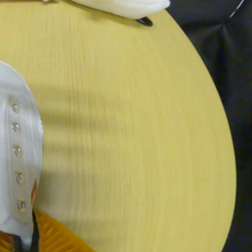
The wooden table at x=125, y=148 appears at a camera distance of 8.9 inches.
The distance separating pixel x=138, y=249 and pixel x=102, y=54 is roughly 11.5 inches.
The range from the camera to pixel x=45, y=91 is 7.9 inches.
By my estimate, pixel x=119, y=134 is 9.0 inches from the camera.
Relative to the camera, pixel x=107, y=187 sits at a depth of 7.6 inches.
The distance between the lens and pixel x=62, y=99 is 8.2 inches.
The range from the camera to pixel x=115, y=73 is 10.7 inches.
